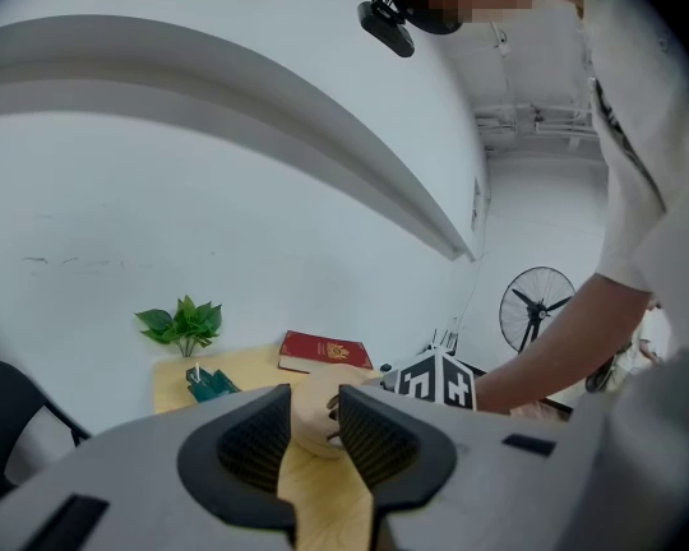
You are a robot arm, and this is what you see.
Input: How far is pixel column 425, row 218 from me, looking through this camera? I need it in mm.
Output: 1318 mm.
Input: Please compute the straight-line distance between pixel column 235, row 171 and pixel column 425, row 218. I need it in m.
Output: 1.238 m.
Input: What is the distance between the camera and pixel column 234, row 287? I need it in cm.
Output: 48.9 cm.
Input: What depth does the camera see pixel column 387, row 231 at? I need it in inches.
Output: 39.1 in.
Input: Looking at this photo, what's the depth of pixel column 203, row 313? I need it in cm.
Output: 41.6 cm.
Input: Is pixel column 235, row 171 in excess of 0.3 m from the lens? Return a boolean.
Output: True
